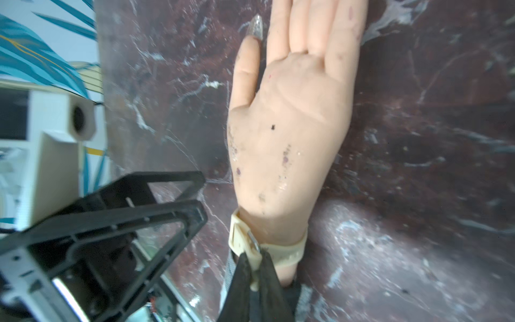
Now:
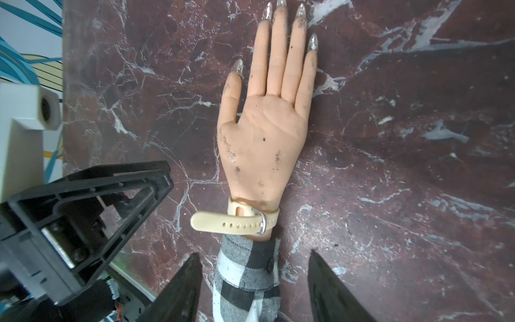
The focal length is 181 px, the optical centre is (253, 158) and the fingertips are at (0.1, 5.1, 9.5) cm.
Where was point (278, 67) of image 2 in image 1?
[301, 3]
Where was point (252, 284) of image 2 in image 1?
out of view
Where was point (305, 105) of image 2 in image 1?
[342, 53]
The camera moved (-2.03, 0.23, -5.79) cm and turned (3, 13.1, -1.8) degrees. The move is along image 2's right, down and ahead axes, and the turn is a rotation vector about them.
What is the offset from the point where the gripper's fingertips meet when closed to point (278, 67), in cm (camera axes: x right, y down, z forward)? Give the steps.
In image 1: (301, 3)
Lens distortion: small
With the camera's turn undone = (301, 3) rotated by (-3, -13.1, 1.8) degrees = (262, 24)
Parallax in y = 24 - 67 = -43 px
Pixels from centre = 24 - 158 = -134 px
Depth = (focal length · move down - pixels from centre · move ahead) / parallax = (181 · 0.23 - (-134) · (-5.79)) / (-43) = (41.63 - 775.86) / (-43) = -734.23 / (-43) = 17.1 cm
Right of the camera ≈ 2.3 cm
Down from the camera ≈ -8.0 cm
Offset = (right, down, depth) - fingertips = (2.3, -8.0, 17.1) - (0.1, 5.1, 9.5) = (2.2, -13.1, 7.6) cm
Between the fingers? no
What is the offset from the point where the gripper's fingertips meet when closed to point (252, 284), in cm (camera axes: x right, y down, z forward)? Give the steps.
In image 1: out of view, so can't triangulate
Depth ≈ 16.0 cm
Right of the camera ≈ 0.0 cm
Down from the camera ≈ 10.4 cm
Offset = (right, down, depth) - fingertips = (0.0, 10.4, 16.0) - (0.1, 5.1, 9.5) = (-0.1, 5.3, 6.5) cm
Between the fingers? no
